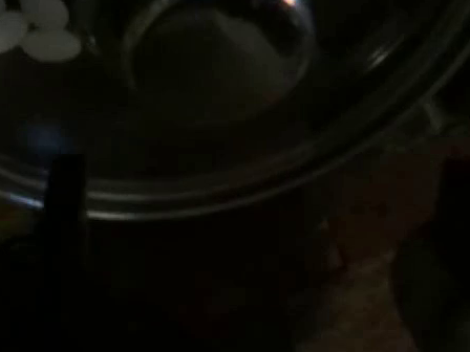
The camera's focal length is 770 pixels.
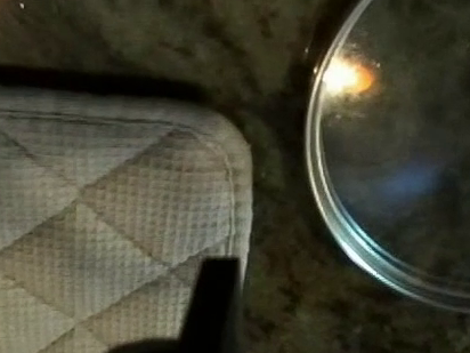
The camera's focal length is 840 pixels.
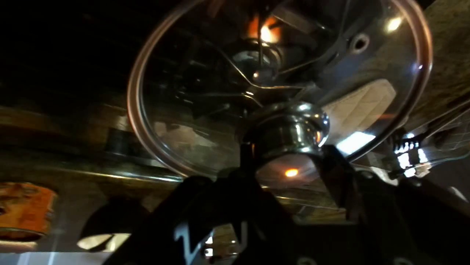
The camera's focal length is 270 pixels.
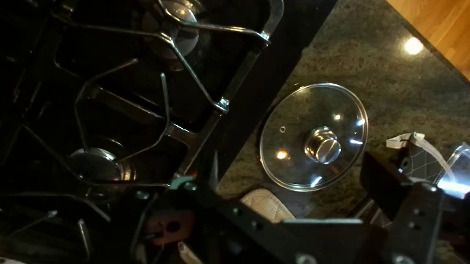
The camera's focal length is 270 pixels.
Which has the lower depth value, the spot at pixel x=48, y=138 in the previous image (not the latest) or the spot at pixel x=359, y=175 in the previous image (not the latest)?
the spot at pixel x=359, y=175 in the previous image (not the latest)
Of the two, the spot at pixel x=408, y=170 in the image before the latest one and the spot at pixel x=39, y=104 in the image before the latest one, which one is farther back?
the spot at pixel x=408, y=170 in the image before the latest one
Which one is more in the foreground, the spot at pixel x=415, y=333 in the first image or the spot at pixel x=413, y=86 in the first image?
the spot at pixel x=413, y=86 in the first image
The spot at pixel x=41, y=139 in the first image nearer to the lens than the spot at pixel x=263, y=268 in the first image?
yes
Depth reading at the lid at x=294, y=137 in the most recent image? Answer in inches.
17.8 in
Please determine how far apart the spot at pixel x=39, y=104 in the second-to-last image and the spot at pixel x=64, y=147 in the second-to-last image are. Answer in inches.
3.3 in
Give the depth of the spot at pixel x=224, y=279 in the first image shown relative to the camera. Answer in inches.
15.6 in
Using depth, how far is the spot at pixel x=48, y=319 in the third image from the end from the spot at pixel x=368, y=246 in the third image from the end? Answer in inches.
5.8 in
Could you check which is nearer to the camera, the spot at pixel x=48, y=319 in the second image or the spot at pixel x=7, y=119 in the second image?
the spot at pixel x=7, y=119 in the second image
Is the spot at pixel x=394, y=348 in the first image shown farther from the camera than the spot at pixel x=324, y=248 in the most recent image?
yes
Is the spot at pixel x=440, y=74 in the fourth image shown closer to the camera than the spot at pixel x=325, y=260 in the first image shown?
no
